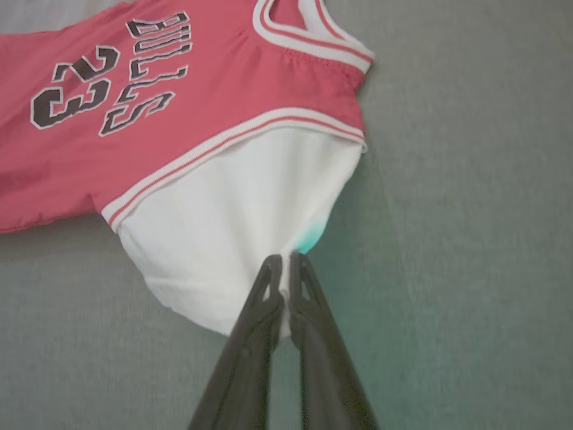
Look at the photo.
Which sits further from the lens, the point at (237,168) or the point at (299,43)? The point at (299,43)
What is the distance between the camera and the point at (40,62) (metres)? 0.295 meters
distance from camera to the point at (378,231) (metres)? 0.173 meters
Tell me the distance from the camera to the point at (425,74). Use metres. 0.205 meters
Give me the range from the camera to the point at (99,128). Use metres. 0.234 meters
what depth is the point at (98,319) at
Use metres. 0.190 meters
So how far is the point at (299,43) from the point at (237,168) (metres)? 0.111 meters
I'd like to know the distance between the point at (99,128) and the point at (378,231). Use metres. 0.224 meters
